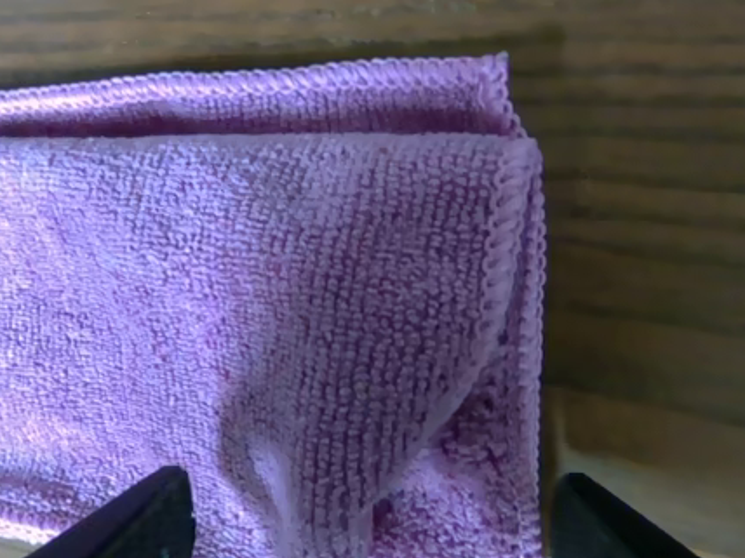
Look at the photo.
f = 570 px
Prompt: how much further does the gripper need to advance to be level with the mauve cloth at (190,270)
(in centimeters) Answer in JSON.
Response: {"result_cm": 2.2}

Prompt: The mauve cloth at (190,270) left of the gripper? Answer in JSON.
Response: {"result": true}

